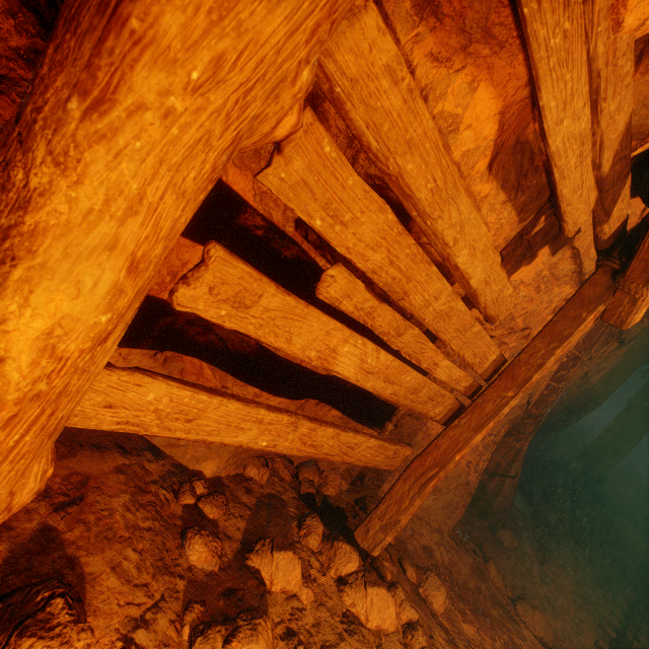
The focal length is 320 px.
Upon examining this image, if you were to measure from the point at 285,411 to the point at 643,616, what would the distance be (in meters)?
6.38

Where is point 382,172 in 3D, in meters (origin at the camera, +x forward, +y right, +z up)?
(1.20, 0.22, 0.56)

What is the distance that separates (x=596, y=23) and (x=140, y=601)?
3132mm

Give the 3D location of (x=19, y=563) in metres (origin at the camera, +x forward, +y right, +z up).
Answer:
(1.27, -1.19, -0.93)

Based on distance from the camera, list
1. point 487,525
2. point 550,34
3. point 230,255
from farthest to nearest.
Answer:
point 487,525
point 550,34
point 230,255

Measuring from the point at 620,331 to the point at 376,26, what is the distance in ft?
16.7

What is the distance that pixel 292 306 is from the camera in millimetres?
1290

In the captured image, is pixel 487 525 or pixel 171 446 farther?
pixel 487 525

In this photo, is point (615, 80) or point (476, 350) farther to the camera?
point (476, 350)

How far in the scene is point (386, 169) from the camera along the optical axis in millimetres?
1188

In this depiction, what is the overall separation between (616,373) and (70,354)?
24.3ft

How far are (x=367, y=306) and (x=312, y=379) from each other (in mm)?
1148

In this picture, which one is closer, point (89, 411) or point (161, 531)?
point (89, 411)

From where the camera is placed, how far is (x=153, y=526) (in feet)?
5.91

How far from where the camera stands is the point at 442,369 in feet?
7.14

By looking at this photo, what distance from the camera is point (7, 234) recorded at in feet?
1.70

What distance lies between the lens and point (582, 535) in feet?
18.0

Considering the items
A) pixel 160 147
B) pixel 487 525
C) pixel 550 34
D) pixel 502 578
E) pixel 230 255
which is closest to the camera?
pixel 160 147

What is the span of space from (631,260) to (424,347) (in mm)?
1471

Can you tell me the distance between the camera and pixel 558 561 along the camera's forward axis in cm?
486

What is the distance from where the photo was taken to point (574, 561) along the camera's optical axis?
5.02 metres

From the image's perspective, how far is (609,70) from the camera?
57.2 inches

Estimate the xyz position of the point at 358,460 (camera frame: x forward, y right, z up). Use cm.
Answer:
(222, 23, -93)
